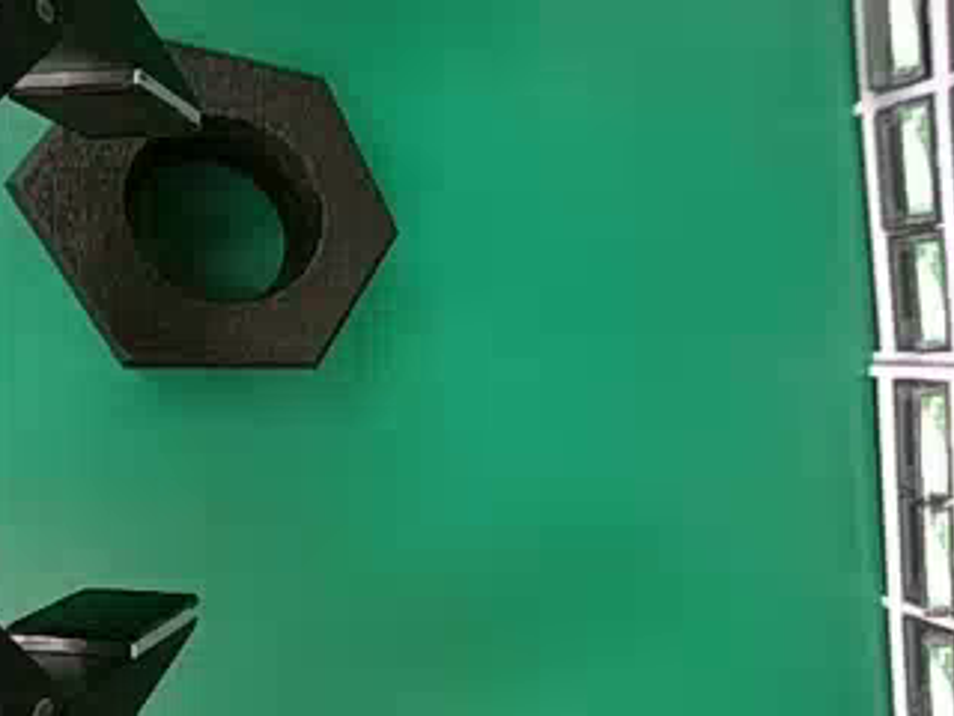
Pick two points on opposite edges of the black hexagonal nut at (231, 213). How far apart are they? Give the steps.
True size ≈ 8.4 cm
Edges: (88, 307), (350, 136)
Size in pixels = √((350 - 88)² + (307 - 136)²) = 313 px
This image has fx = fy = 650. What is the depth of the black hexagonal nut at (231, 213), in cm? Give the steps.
Depth = focal length · true size / size in pixels = 650 · 8.4 / 313 = 17.4 cm
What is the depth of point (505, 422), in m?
0.279
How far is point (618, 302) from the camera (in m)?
0.311
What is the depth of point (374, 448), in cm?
24.8
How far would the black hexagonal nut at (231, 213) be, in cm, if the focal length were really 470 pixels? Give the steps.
Depth = focal length · true size / size in pixels = 470 · 8.4 / 313 = 12.6 cm
